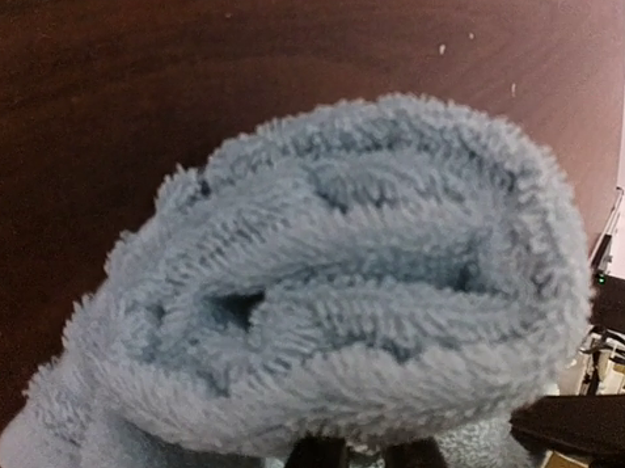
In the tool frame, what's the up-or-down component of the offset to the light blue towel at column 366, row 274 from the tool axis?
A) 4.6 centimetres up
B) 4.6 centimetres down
A
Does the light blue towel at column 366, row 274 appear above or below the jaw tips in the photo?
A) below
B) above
B
